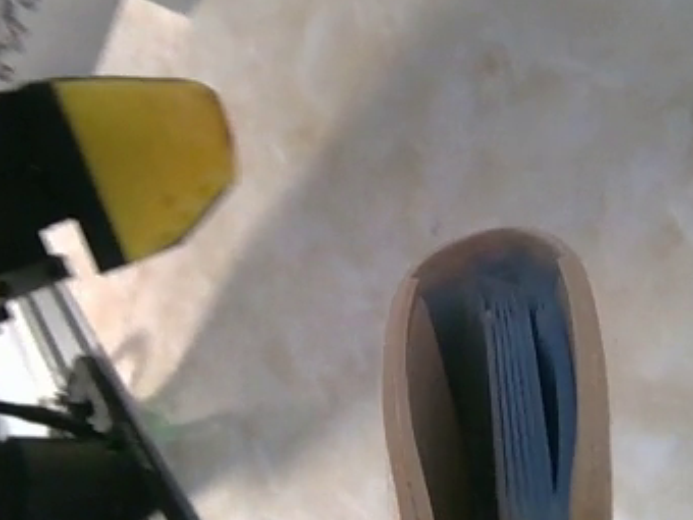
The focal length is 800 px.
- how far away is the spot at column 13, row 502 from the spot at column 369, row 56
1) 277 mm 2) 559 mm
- 1
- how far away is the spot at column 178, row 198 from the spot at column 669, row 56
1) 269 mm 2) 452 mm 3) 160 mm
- 3
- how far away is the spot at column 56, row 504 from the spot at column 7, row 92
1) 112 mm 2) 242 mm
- 2
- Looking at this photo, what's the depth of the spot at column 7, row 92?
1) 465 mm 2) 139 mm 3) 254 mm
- 3
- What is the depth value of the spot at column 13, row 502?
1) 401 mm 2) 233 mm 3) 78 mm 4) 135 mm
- 1
